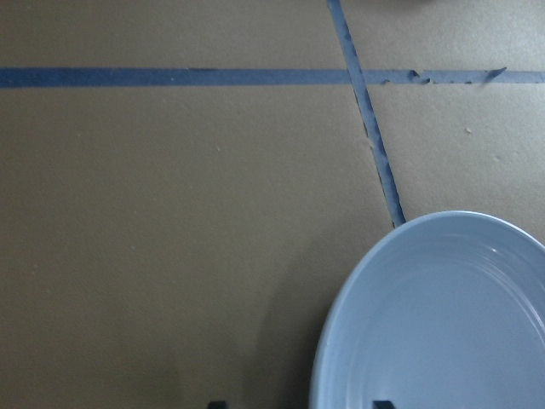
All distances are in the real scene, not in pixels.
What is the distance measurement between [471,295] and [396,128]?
116mm

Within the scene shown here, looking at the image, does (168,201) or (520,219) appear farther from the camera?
(520,219)

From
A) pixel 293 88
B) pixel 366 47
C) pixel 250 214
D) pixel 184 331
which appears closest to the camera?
pixel 184 331

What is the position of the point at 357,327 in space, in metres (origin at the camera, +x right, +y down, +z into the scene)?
(0.042, 0.061, 0.199)

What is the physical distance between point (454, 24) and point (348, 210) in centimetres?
19.9

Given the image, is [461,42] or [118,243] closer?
[118,243]

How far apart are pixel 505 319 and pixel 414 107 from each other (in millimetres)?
149

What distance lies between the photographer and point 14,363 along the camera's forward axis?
0.16 metres

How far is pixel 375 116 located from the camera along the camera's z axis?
0.870 ft

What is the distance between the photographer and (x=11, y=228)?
17.2 centimetres

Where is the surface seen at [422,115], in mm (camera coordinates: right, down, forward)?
(106, -65, 280)

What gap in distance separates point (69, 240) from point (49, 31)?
0.11 meters

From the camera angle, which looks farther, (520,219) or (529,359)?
(520,219)

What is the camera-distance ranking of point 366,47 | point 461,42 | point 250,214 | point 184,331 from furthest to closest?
1. point 461,42
2. point 366,47
3. point 250,214
4. point 184,331

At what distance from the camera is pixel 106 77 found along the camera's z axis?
0.21 metres

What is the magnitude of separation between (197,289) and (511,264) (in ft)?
0.61

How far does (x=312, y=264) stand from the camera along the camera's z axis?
0.722ft

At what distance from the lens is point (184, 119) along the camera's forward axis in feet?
0.71

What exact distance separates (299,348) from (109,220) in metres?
0.11

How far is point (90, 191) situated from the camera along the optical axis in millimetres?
189

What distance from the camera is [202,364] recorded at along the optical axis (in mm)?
183

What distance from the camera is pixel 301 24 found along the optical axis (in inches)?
10.43

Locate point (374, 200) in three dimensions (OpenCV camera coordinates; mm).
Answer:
(63, -4, 246)
